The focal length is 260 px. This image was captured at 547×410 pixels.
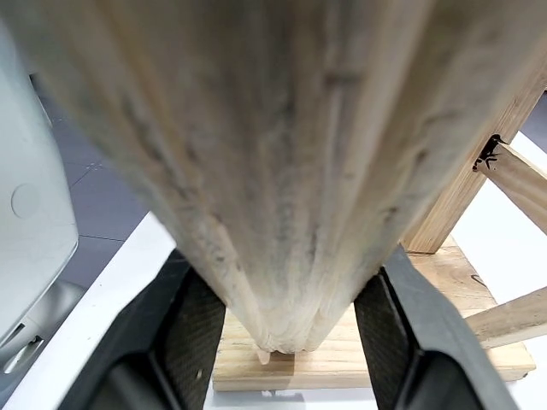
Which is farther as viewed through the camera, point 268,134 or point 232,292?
point 232,292

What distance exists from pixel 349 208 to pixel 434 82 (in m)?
0.023

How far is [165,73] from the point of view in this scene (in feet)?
0.106

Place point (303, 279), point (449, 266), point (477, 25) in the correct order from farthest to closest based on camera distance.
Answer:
point (449, 266) → point (303, 279) → point (477, 25)

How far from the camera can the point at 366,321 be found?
0.072 m

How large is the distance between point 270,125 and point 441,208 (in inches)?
9.14

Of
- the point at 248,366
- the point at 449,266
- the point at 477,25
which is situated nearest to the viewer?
the point at 477,25

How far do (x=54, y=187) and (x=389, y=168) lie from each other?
0.231 metres

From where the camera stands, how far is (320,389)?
0.172 m

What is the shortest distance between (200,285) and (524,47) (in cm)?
7.4

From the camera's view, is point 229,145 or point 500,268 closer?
point 229,145

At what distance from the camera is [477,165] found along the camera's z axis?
19.6 centimetres

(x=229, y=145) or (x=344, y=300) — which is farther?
(x=344, y=300)

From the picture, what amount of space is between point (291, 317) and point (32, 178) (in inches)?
7.71

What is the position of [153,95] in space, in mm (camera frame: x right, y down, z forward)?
(-17, -16, 34)

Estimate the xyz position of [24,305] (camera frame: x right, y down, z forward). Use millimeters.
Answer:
(-164, 56, 164)

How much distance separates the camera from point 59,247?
190 mm

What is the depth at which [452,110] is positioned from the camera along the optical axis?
0.120 ft

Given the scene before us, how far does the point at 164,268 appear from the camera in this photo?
0.220 feet

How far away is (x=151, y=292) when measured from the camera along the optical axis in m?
0.061

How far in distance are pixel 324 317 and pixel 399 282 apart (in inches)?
1.23

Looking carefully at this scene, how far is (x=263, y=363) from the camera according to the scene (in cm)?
15.3

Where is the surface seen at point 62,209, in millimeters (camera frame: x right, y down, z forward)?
(-163, -6, 193)
